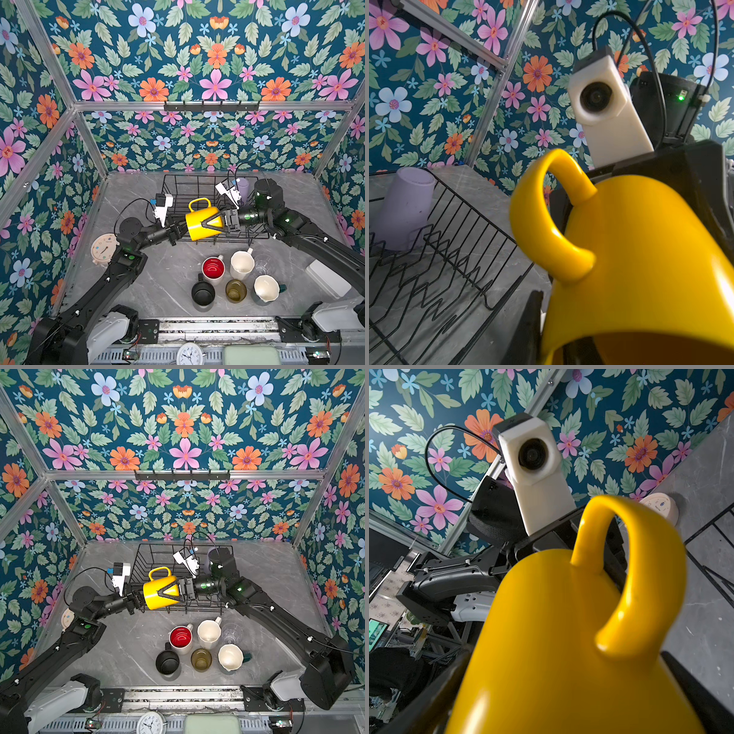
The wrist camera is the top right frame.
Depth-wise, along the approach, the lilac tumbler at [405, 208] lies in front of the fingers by 23.9 centimeters.
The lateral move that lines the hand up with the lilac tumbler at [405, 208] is 25.1 centimeters left.
